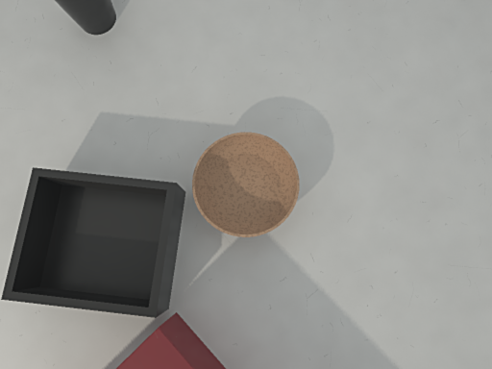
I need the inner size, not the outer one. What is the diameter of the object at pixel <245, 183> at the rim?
9.0 cm.
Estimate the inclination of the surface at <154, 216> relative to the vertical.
90°.
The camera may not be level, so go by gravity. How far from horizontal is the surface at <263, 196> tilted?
0°.
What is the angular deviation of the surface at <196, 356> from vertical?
0°.
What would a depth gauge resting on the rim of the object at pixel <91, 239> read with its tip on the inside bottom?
3.7 cm.
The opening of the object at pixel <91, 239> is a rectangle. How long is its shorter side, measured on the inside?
9.4 cm.
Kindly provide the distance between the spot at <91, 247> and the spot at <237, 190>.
14.4 cm.
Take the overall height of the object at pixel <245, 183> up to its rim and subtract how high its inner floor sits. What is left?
2.4 cm.
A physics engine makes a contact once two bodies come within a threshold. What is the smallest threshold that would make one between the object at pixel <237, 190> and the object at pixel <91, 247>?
1.1 cm.
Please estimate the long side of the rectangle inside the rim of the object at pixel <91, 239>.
11.0 cm.
